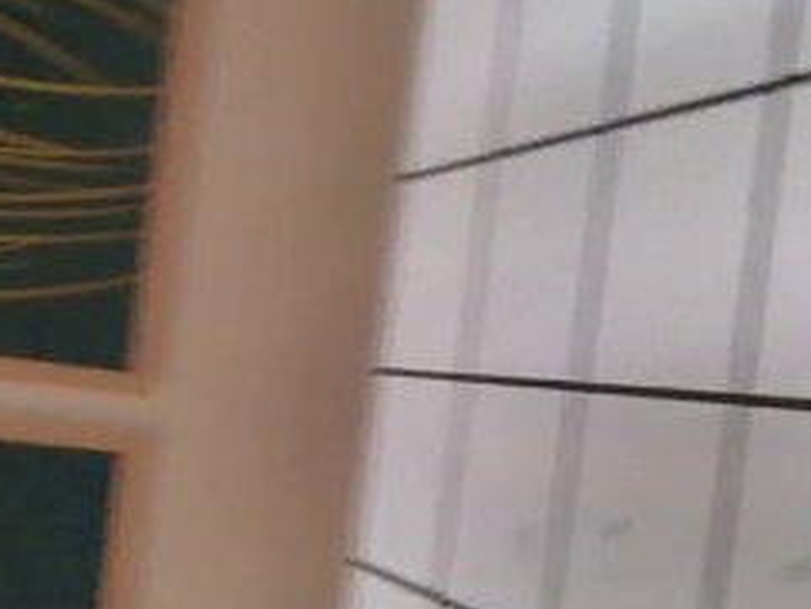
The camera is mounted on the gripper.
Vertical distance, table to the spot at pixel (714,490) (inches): 0.0
